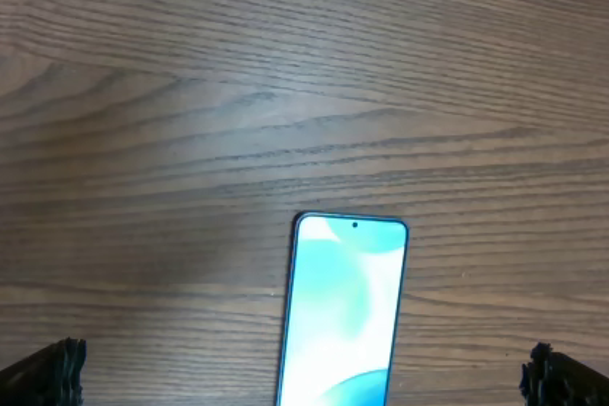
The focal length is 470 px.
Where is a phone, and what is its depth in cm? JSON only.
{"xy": [348, 248], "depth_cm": 29.7}
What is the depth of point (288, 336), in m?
0.30
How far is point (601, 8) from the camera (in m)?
0.33
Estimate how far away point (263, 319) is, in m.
0.30
